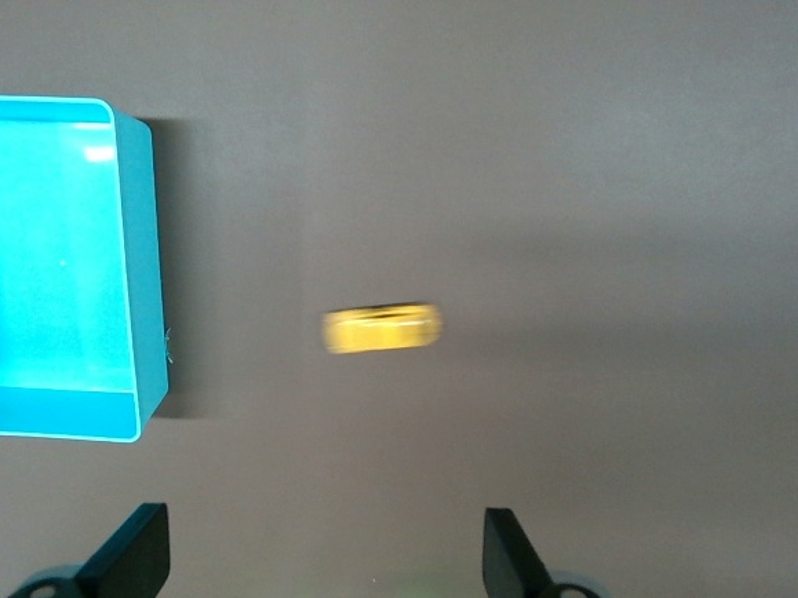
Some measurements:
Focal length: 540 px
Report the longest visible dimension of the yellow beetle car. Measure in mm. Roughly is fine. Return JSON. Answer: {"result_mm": 135}
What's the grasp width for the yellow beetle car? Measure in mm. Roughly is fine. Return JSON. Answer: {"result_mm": 52}
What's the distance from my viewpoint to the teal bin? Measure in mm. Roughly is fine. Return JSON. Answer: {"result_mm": 555}
